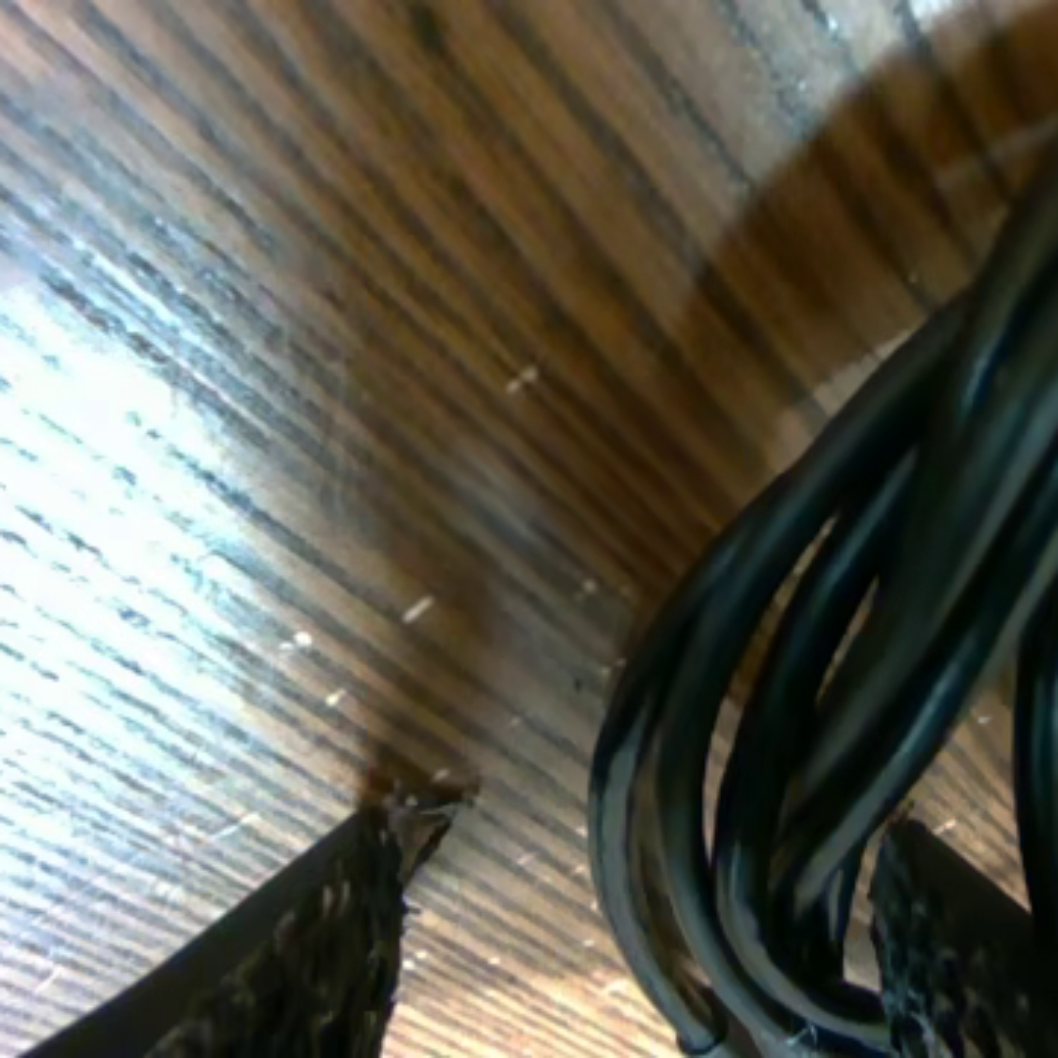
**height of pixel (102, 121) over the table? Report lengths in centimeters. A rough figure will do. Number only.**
0

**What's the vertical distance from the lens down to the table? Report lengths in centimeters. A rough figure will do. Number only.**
7

